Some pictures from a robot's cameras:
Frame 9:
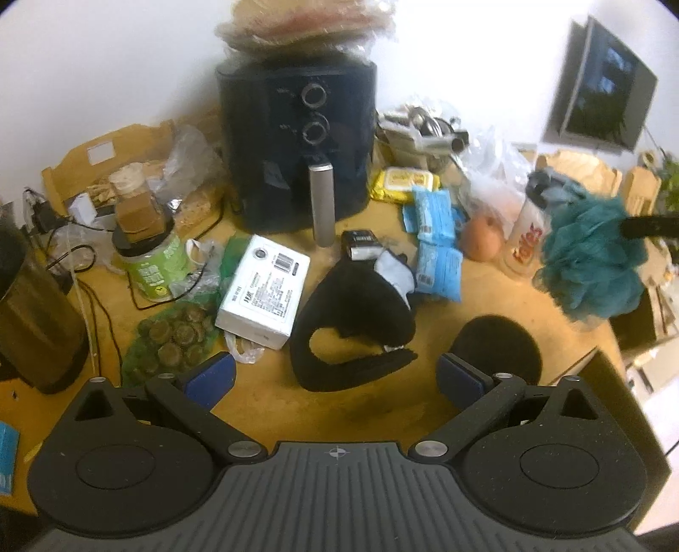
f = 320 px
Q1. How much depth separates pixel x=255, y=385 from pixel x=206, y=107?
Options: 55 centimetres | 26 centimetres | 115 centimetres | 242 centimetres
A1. 26 centimetres

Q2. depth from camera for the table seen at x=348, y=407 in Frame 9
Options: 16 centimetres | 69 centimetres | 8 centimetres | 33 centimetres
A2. 33 centimetres

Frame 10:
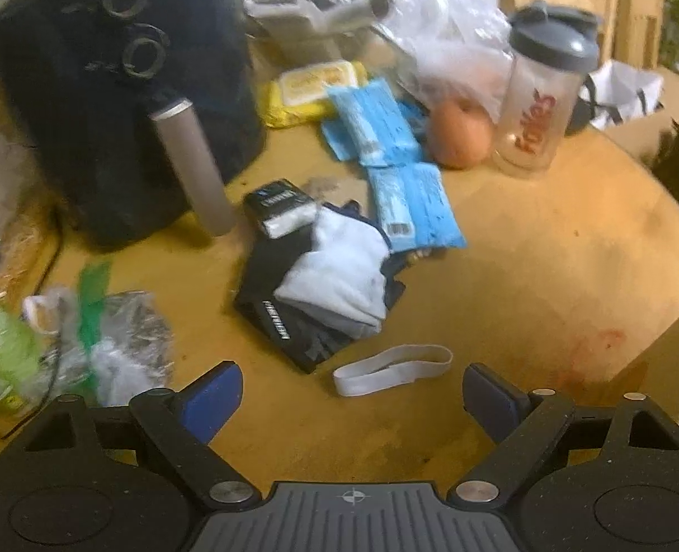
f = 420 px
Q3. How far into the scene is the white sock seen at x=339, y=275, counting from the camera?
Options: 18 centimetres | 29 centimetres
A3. 29 centimetres

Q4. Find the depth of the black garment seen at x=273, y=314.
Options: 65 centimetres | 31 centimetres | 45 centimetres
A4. 31 centimetres

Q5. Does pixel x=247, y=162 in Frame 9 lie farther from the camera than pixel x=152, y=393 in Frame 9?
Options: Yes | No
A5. Yes

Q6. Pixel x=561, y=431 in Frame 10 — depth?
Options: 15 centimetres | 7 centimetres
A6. 7 centimetres

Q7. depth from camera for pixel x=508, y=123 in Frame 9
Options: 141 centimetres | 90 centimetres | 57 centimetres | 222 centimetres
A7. 90 centimetres

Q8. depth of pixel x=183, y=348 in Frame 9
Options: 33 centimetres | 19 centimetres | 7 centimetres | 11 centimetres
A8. 33 centimetres

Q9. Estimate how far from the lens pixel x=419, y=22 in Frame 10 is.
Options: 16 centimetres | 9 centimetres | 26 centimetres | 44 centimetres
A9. 44 centimetres

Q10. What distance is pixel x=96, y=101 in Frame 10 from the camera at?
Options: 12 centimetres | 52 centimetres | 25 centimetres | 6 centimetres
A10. 25 centimetres

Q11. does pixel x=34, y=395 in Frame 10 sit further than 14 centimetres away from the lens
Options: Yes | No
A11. Yes

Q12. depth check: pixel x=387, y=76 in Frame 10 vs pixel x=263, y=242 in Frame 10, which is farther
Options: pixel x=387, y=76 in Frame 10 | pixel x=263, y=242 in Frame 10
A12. pixel x=387, y=76 in Frame 10

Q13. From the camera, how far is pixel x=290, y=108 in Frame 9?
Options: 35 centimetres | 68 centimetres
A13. 35 centimetres

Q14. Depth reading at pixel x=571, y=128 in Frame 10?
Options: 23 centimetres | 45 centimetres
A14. 45 centimetres

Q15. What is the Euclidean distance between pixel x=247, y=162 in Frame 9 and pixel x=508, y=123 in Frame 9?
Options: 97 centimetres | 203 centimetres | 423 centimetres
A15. 97 centimetres

